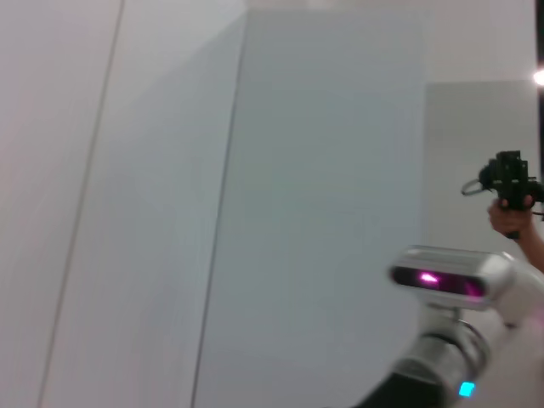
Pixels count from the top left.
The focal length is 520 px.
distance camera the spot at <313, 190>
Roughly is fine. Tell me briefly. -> I'd say 994 millimeters.
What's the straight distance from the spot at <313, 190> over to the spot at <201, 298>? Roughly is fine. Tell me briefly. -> About 292 millimeters, straight-line.
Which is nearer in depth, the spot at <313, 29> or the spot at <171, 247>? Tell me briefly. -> Going with the spot at <171, 247>.
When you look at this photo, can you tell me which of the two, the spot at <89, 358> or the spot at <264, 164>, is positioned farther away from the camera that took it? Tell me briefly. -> The spot at <264, 164> lies farther out.
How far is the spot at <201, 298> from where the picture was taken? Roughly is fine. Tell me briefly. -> It's 948 millimeters away.
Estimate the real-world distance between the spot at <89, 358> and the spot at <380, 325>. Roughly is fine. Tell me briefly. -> Just about 489 millimeters.
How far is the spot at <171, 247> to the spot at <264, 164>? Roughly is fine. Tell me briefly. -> Close to 281 millimeters.
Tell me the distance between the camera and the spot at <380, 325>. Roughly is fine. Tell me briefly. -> Estimated at 905 millimeters.
